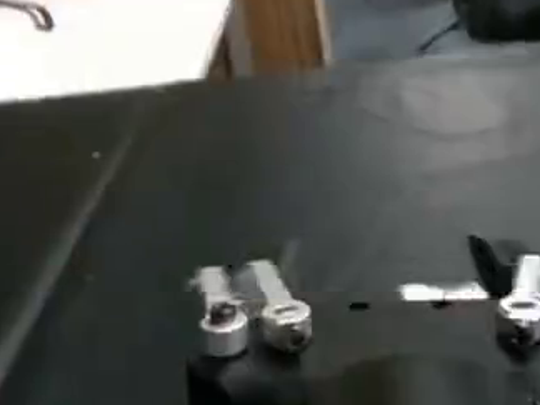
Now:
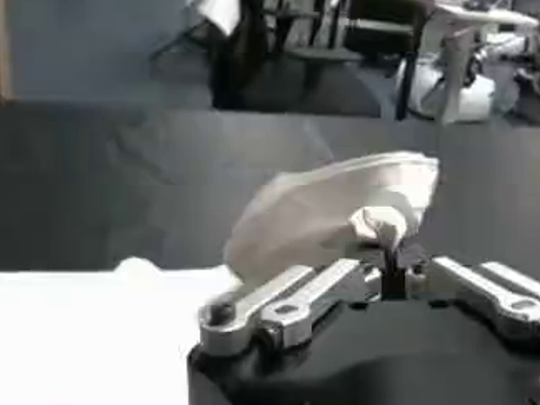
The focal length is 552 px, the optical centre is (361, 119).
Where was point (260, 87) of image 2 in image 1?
out of view
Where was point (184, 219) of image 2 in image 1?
out of view
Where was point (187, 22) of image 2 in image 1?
out of view
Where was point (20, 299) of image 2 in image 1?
out of view
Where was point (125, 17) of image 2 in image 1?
out of view
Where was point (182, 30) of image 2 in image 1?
out of view
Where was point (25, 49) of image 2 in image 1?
hidden
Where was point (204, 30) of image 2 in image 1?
out of view
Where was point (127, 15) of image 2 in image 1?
out of view
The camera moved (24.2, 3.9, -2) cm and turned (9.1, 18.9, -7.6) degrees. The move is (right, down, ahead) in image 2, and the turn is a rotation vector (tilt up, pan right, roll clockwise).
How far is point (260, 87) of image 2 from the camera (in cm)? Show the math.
Match in image 1: out of view, so can't triangulate
Depth ≈ 163.4 cm
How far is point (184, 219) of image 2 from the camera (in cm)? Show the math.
Match in image 1: out of view, so can't triangulate
Depth ≈ 40.0 cm
